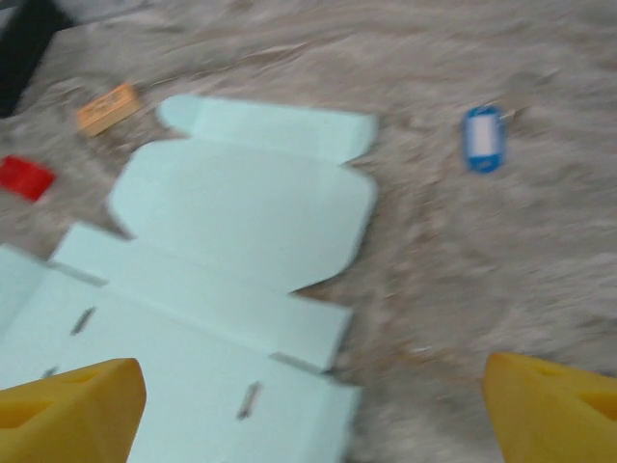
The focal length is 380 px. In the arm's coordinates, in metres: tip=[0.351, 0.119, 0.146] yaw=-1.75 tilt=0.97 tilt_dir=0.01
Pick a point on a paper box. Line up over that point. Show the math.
Paper box: pixel (232, 222)
Where the gripper would land: (377, 408)
Gap right in the image ≈ -0.093 m
Gap up in the image ≈ 0.127 m
Image right, in the arm's axes = (cos(yaw), sin(yaw)) = (cos(-1.75), sin(-1.75)) = (-0.178, -0.984)
Image up, in the arm's axes = (-sin(yaw), cos(yaw)) = (0.984, -0.178)
Move = gap right × image right + gap up × image up = -0.093 × (-0.178, -0.984) + 0.127 × (0.984, -0.178) = (0.142, 0.069) m
New position = tip + move = (0.351, 0.119) + (0.142, 0.069) = (0.493, 0.188) m
Length of the move = √(0.142² + 0.069²) = 0.158 m
Lined up before the move (within 0.02 m)? 0.158 ≥ 0.02, so no
